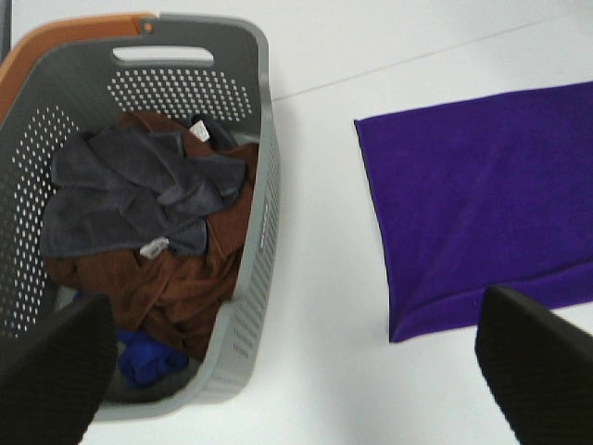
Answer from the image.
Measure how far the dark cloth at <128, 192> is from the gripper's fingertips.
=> Approximately 17.1 inches.
